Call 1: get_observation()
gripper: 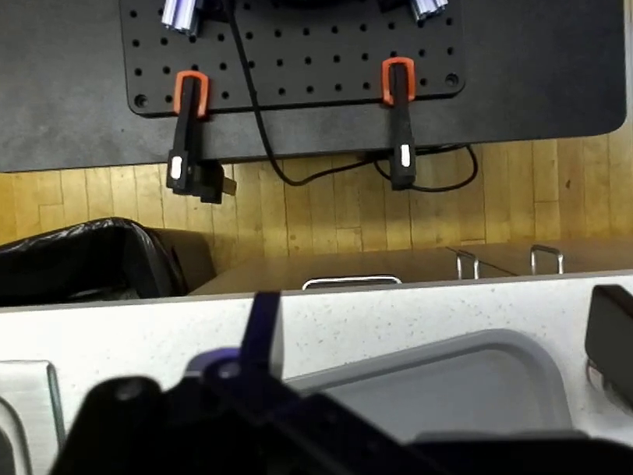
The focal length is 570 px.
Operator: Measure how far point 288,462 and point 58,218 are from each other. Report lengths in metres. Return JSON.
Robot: {"result_m": 1.41}
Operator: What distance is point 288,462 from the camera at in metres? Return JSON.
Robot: {"result_m": 0.09}
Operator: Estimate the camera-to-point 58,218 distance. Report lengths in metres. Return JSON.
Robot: {"result_m": 1.36}
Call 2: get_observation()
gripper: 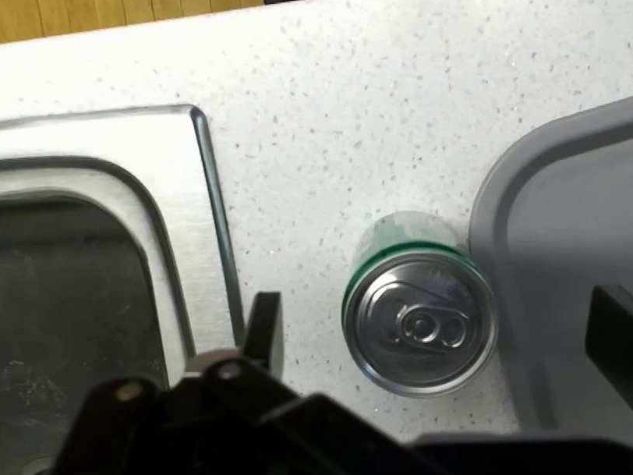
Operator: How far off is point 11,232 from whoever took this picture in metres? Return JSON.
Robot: {"result_m": 0.44}
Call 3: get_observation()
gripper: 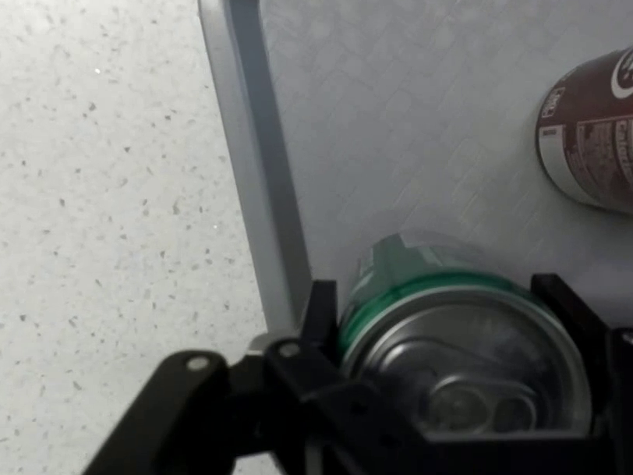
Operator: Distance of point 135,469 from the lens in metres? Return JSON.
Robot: {"result_m": 0.09}
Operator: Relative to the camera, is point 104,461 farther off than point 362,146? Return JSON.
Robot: {"result": false}
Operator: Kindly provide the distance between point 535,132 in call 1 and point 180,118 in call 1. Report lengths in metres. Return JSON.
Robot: {"result_m": 0.32}
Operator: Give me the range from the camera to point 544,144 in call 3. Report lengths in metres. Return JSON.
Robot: {"result_m": 0.21}
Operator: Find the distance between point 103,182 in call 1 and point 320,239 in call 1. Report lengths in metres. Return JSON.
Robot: {"result_m": 0.53}
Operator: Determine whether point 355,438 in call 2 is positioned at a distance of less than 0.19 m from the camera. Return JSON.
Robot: {"result": true}
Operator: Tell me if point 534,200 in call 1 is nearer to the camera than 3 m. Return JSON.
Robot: {"result": true}
